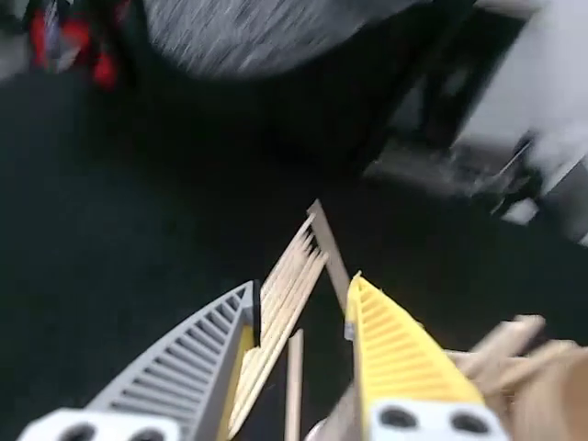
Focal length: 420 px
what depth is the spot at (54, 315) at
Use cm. Approx. 33.1 centimetres
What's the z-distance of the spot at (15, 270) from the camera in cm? Approx. 34.8 centimetres
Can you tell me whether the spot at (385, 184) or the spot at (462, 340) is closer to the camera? The spot at (462, 340)
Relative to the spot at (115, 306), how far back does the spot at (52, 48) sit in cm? Approx. 17.0 centimetres
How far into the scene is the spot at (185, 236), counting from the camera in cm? Approx. 39.0 centimetres
